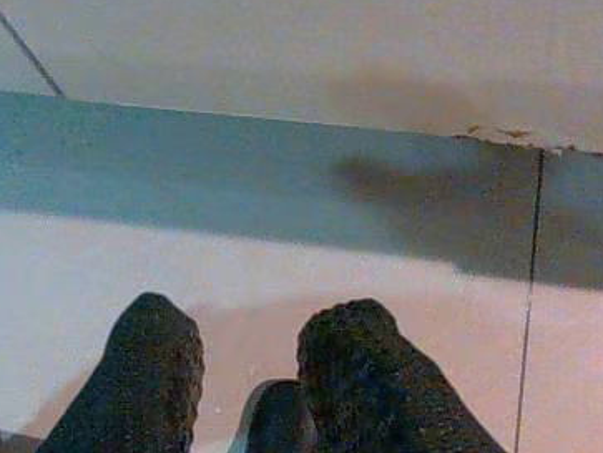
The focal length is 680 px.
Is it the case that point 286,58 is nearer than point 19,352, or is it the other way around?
point 286,58

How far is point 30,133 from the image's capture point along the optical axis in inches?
24.77

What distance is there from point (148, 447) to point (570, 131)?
48.4 centimetres

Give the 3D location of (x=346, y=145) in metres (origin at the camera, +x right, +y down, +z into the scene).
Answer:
(0.039, -0.074, 0.634)

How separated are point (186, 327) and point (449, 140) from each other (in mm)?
563

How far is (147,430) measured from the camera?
0.215 ft

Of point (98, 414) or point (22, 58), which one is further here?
point (22, 58)

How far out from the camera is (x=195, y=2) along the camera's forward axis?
0.342 m

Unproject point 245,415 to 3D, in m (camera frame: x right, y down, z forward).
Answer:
(-0.051, 0.170, 0.596)

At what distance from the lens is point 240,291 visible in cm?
61.2

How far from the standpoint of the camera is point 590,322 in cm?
61.7

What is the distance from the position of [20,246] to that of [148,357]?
59.2 cm

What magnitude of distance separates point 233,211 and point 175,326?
53.5cm

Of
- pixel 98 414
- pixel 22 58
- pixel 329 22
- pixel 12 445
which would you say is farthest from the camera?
pixel 12 445

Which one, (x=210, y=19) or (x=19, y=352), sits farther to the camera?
(x=19, y=352)

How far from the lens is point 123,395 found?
6.8 centimetres

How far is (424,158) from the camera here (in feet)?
2.078

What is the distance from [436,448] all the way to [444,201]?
575 millimetres

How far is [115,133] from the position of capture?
0.631 meters

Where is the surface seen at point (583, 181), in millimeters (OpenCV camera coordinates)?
(247, -38, 635)

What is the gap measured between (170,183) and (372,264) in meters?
0.201

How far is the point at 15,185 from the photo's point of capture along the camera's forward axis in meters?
0.622

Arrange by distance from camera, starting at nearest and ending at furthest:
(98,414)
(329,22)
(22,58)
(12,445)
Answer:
1. (98,414)
2. (329,22)
3. (22,58)
4. (12,445)
